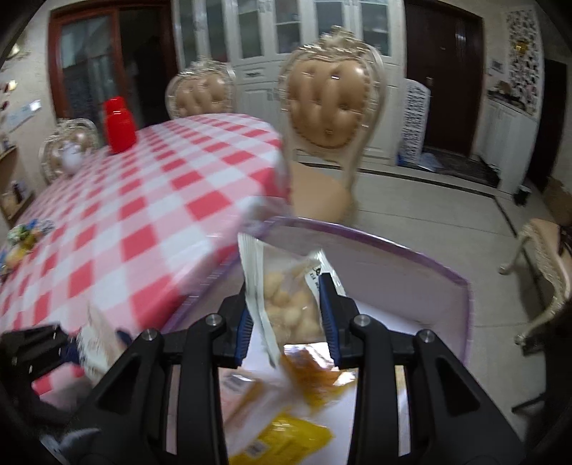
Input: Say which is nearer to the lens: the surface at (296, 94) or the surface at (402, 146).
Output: The surface at (296, 94).
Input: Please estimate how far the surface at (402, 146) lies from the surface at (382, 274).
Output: About 1.969 m.
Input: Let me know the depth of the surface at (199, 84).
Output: About 1.103 m.
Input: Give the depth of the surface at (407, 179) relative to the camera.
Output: About 1.730 m.
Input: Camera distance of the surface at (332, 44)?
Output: About 0.638 m.
